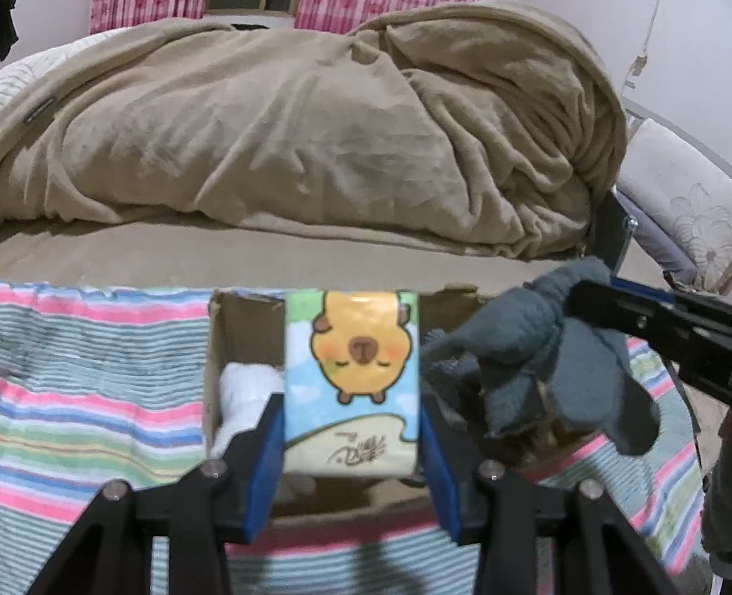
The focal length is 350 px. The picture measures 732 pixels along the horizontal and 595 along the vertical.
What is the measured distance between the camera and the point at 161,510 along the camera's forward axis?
0.192 feet

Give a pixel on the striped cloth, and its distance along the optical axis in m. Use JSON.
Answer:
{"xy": [61, 405], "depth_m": 0.159}

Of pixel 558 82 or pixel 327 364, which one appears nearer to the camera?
pixel 327 364

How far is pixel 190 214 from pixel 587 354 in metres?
0.418

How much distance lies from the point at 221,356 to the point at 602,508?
0.185 m

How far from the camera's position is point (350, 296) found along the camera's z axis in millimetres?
115

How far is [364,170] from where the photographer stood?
1.228 ft

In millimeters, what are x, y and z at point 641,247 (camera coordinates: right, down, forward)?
(957, -191, 899)

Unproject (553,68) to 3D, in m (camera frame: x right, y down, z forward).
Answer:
(0.259, -0.318, 0.341)

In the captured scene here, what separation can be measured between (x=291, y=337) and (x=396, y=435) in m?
0.047

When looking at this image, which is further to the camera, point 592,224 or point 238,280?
point 592,224

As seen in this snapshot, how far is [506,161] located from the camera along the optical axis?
41.6cm

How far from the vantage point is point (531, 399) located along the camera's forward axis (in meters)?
0.126

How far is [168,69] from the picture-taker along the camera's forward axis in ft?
1.111

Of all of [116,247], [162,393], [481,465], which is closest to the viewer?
[481,465]

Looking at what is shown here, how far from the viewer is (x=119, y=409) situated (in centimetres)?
17.8

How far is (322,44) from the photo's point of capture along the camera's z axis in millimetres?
485

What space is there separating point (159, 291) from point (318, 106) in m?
0.263
